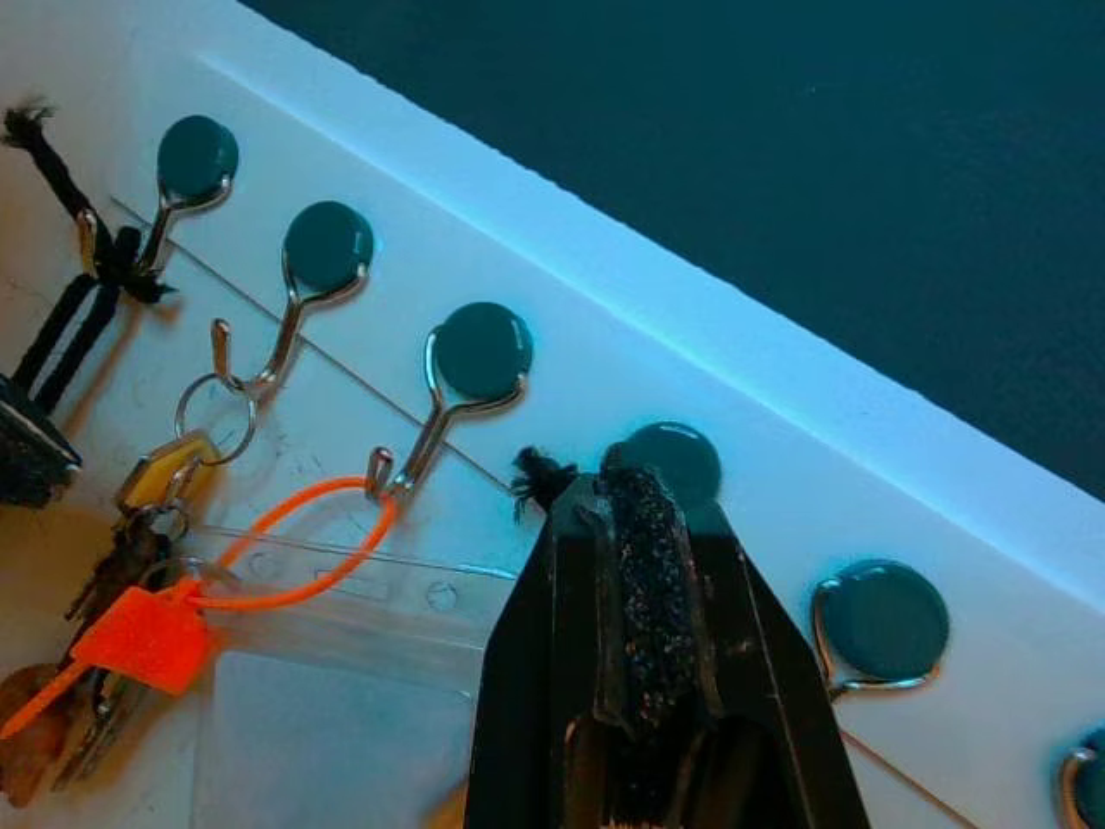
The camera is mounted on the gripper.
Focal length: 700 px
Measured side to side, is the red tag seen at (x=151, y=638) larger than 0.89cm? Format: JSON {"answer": true}
